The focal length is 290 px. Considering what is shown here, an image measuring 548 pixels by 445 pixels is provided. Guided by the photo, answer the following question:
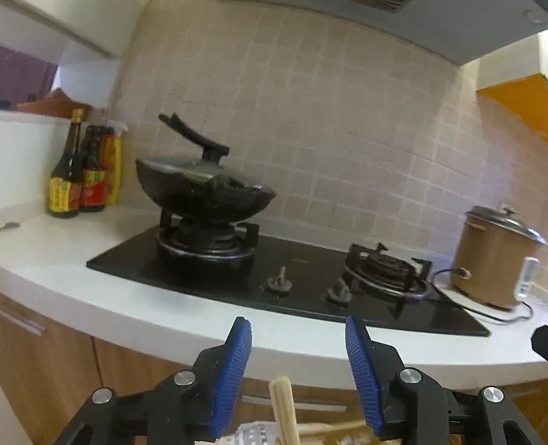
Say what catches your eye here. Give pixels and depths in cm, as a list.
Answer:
- black gas hob (282, 271): 44.5 cm
- brown rice cooker (500, 261): 55.7 cm
- white counter (69, 271): 35.5 cm
- lidded wok (204, 187): 44.7 cm

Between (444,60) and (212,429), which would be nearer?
(212,429)

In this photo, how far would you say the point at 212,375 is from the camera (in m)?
0.08

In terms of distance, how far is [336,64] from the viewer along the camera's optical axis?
31.39 inches

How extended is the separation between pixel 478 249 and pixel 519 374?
377 mm

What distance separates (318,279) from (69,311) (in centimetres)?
43.5

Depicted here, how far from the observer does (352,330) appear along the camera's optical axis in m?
0.10

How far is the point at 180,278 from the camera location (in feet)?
1.38

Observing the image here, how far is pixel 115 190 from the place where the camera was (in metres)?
0.83

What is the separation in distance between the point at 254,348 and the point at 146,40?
102.2cm

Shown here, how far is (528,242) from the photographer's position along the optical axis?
20.12 inches

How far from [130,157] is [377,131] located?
0.80 metres

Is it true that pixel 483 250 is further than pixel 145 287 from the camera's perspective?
Yes

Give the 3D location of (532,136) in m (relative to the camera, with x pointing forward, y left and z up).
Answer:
(0.800, -1.072, 0.414)

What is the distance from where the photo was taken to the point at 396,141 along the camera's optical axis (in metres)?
0.84

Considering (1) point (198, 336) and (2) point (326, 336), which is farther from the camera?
(2) point (326, 336)

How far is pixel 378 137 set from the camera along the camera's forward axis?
836 millimetres

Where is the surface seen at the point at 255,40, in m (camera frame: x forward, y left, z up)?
(0.786, 0.072, 0.590)
